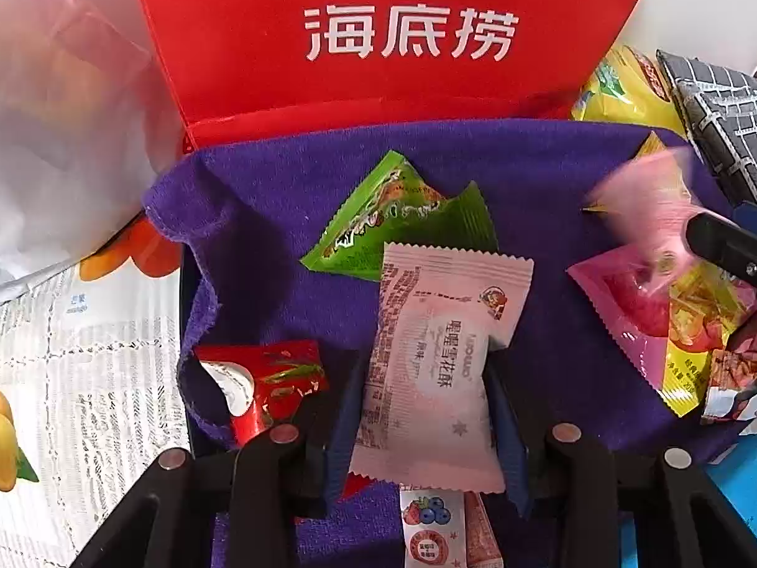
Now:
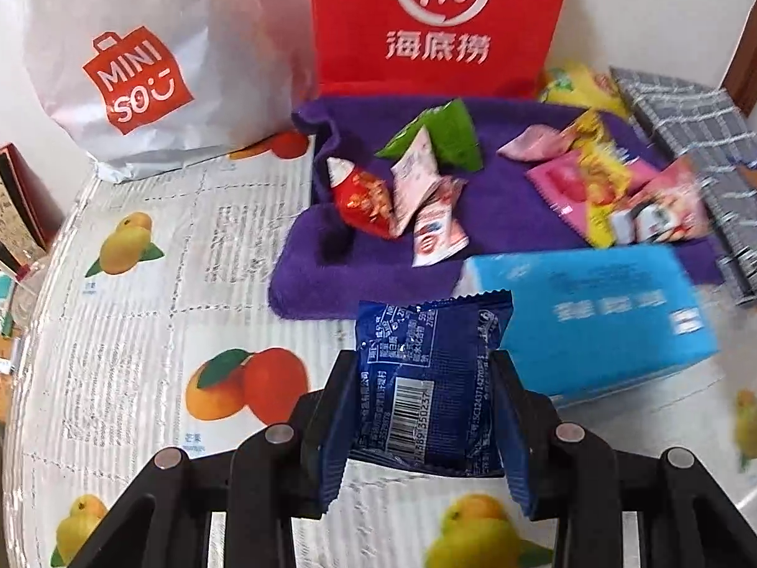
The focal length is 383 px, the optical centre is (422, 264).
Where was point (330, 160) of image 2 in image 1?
[210, 367]
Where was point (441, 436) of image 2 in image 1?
moved
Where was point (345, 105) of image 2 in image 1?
[232, 164]
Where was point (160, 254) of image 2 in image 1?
[34, 475]
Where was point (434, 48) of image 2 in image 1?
[405, 35]
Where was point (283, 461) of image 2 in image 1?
on the gripper
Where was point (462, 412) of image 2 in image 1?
moved
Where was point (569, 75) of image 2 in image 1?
[613, 69]
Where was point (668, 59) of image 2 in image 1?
[711, 37]
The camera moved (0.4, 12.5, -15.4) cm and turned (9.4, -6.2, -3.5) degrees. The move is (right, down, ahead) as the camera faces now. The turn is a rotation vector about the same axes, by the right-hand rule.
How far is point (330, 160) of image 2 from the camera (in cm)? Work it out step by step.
Match in image 1: (210, 367)
Lens distortion: too large to triangulate
Depth by eye ≈ 26.7 cm
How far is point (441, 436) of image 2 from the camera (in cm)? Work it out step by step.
Match in image 1: it moved, so can't triangulate
Depth by eye ≈ 9.8 cm
